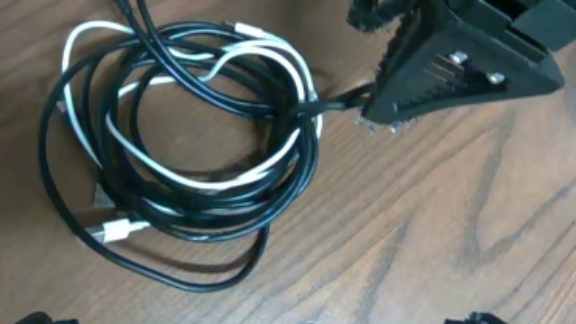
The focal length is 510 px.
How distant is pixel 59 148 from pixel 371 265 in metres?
0.194

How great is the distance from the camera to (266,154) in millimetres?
301

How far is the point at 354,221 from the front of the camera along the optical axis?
0.310 metres

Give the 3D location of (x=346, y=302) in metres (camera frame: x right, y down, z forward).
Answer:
(0.034, 0.082, 0.296)

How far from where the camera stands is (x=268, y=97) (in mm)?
314

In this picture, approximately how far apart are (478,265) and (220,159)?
6.85 inches

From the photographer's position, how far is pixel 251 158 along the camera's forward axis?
0.305 meters

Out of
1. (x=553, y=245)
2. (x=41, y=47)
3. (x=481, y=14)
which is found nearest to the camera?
(x=481, y=14)

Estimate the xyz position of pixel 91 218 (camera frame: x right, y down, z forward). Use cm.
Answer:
(-10.9, 3.1, 27.5)

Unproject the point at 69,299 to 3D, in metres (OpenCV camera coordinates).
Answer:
(-0.116, 0.073, 0.262)

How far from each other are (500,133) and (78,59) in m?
0.277

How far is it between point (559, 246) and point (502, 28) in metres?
0.219

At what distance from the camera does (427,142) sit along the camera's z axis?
33.5 cm

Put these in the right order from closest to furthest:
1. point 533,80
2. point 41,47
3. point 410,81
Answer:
1. point 533,80
2. point 410,81
3. point 41,47

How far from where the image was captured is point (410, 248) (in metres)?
0.314

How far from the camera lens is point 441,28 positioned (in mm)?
177

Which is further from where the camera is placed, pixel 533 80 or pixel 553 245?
pixel 553 245

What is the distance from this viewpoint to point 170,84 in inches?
12.02

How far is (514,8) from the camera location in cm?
17.7

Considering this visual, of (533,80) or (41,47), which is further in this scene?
(41,47)

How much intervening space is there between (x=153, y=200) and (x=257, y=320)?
0.291 ft

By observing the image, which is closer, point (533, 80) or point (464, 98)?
point (533, 80)

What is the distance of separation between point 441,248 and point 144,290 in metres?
0.180
